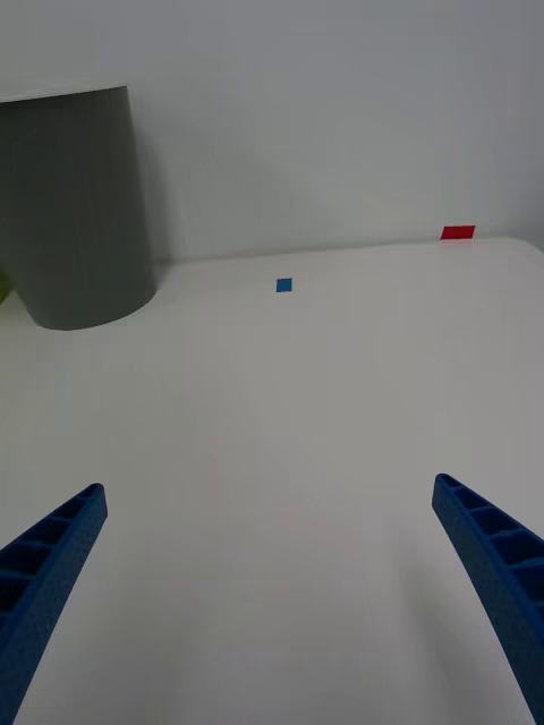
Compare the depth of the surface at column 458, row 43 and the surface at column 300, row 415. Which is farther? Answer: surface at column 458, row 43
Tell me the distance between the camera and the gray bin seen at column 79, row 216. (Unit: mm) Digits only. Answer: 471
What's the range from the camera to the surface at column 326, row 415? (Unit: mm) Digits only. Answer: 358
